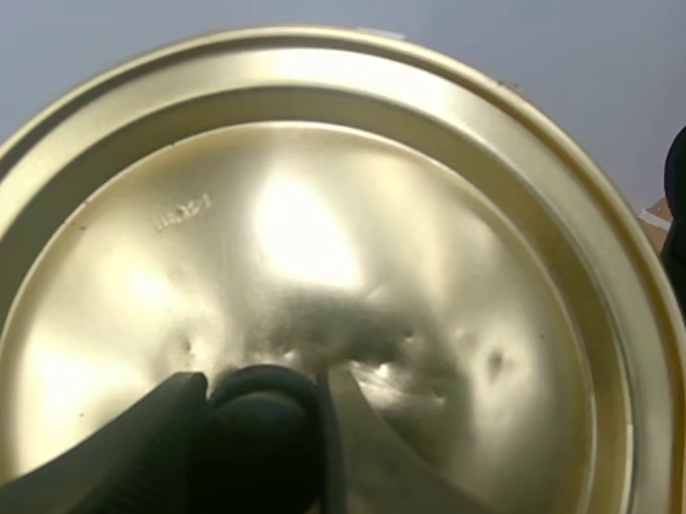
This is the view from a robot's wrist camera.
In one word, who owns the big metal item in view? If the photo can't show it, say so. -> Unknown
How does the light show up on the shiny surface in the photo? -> It makes bright, washed-out glare spots on the metal.
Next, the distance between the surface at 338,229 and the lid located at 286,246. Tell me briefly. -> distance from the surface at 338,229 to the lid located at 286,246 is roughly 0.013 m
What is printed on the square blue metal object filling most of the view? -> The large metal object is round and gold-coloured, not square and blue, and it only has a small faint embossed mark.
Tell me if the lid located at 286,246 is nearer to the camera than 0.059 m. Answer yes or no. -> no
